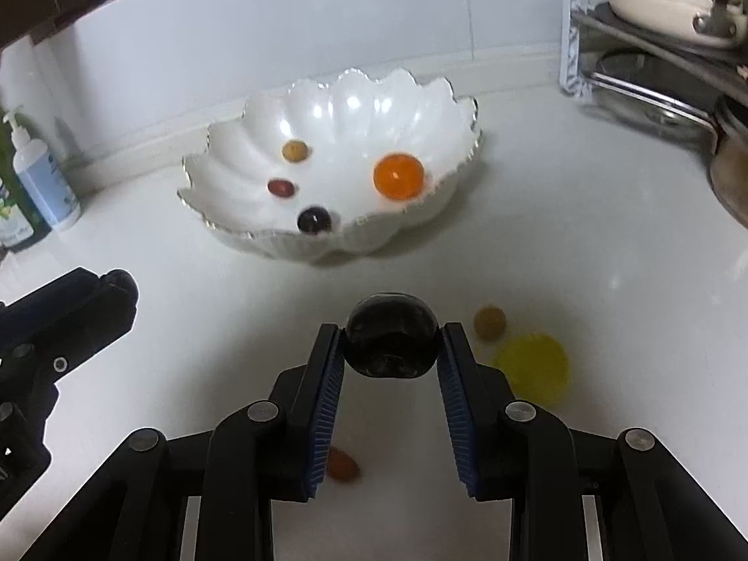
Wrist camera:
camera to the glossy dark fruit at (389, 335) distance pls
Reply in plain English. The depth is 111 millimeters.
depth of the scalloped bowl at (352, 121)
Reply in plain English. About 461 millimeters from the camera.
Compute the norm of the vector from the glossy dark fruit at (389, 335) to the scalloped bowl at (352, 121). Reply in plain English. Approximately 384 millimeters.
